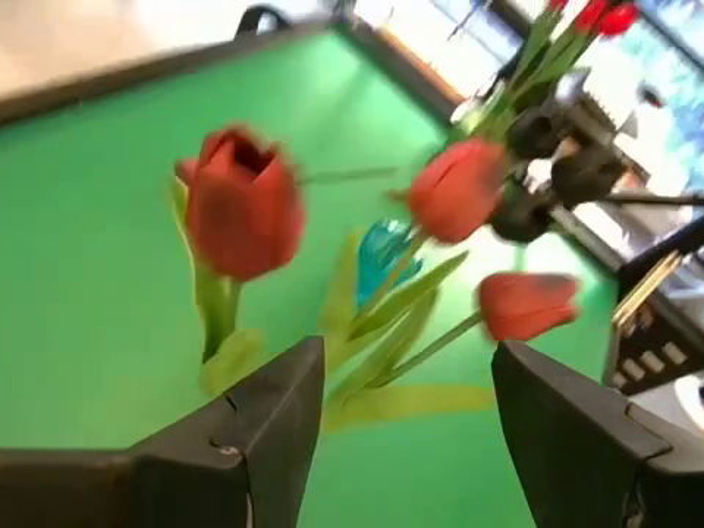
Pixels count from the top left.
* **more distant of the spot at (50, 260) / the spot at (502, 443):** the spot at (502, 443)
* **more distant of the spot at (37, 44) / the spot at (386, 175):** the spot at (37, 44)
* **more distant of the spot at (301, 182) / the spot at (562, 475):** the spot at (301, 182)
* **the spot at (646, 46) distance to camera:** 297 cm
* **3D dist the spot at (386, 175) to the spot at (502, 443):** 40 cm
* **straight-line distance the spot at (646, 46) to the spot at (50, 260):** 362 cm
